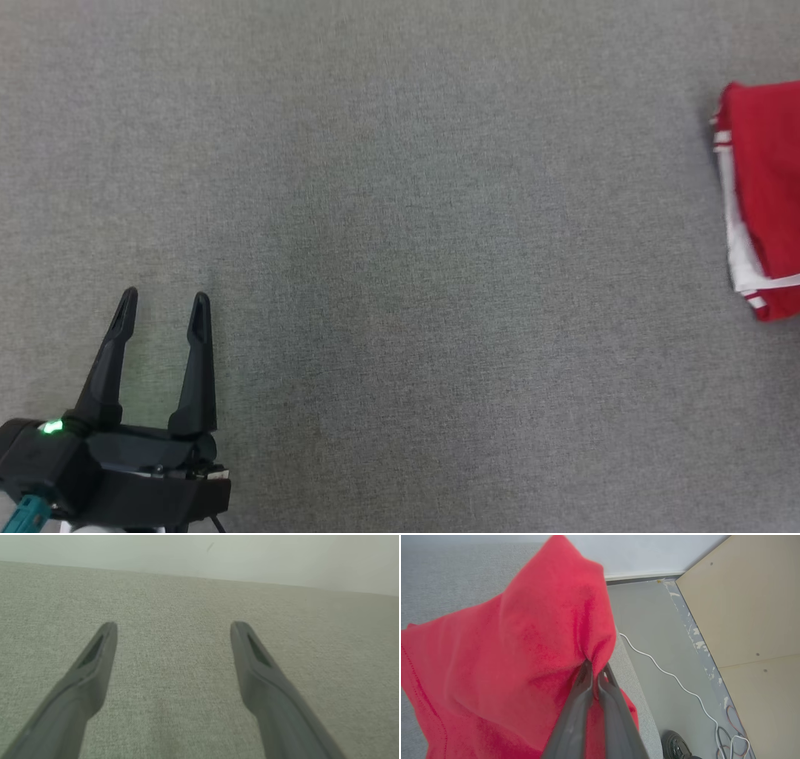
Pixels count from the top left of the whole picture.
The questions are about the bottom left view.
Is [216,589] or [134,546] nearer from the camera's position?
[216,589]

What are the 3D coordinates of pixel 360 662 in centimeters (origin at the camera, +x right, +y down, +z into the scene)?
(15.4, 1.4, 28.3)

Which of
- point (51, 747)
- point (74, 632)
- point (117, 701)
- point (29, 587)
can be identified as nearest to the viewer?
point (51, 747)

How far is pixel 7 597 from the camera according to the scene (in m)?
0.219

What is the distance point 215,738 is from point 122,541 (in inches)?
15.85

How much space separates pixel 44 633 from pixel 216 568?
0.418 m

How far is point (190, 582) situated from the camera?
35.1 cm

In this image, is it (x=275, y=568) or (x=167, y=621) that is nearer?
(x=167, y=621)

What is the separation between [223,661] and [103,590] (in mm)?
143

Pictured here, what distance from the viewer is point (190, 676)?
20.2 centimetres

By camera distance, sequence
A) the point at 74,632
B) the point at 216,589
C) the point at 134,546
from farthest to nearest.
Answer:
1. the point at 134,546
2. the point at 216,589
3. the point at 74,632

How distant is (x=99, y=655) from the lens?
0.084 meters

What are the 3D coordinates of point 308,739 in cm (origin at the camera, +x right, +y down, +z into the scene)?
(2.5, 2.1, 6.9)

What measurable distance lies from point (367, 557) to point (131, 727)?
0.708m

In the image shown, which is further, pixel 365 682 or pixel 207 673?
pixel 365 682

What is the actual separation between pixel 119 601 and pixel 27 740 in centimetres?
21.5

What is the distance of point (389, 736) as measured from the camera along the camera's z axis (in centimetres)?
21.1

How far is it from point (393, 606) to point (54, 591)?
521 mm

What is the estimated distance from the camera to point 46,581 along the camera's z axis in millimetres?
265

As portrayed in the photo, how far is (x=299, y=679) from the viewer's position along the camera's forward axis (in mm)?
234

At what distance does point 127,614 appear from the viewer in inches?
9.61

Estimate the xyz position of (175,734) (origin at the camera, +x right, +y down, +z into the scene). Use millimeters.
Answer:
(-14, 50, 162)

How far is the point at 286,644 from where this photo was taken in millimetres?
274
